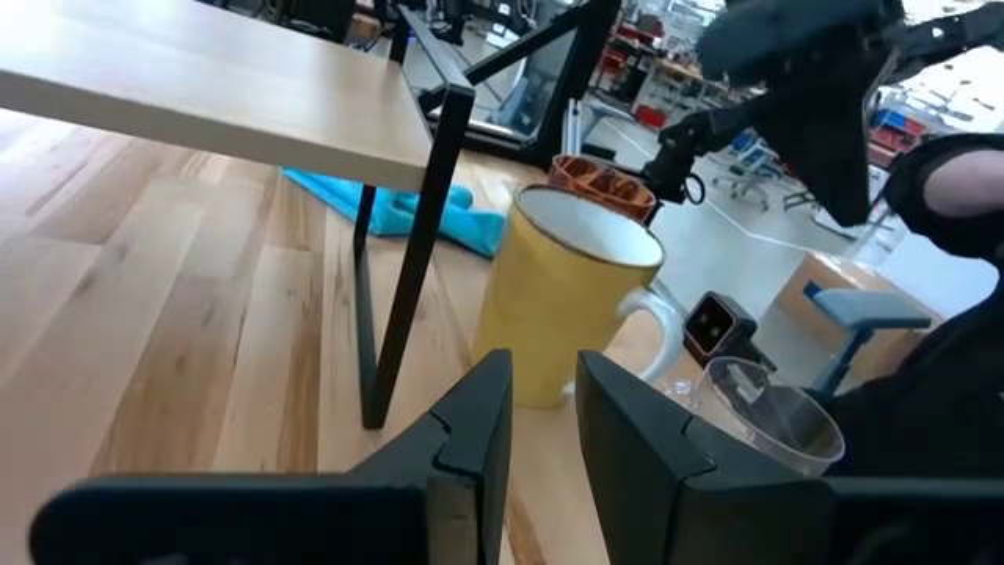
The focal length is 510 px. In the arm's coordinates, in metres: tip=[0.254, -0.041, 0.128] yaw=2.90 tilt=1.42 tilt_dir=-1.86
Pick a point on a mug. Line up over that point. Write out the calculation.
Mug: pixel (573, 298)
Going straight down, the gripper lands: below the picture
Error right in the picture ≈ 0.047 m
Error up in the picture ≈ 0.153 m
Picture right, in the arm's axes = (cos(yaw), sin(yaw)) = (cos(2.90), sin(2.90)) = (-0.971, 0.239)
Picture up, in the arm's axes = (-sin(yaw), cos(yaw)) = (-0.239, -0.971)
Move = error right × picture right + error up × picture up = 0.047 × (-0.971, 0.239) + 0.153 × (-0.239, -0.971) = (-0.082, -0.137) m
New position = tip + move = (0.254, -0.041) + (-0.082, -0.137) = (0.172, -0.178) m
Length of the move = √((-0.082)² + (-0.137)²) = 0.160 m
Already lined up (within 0.02 m)? 0.160 ≥ 0.02, so no
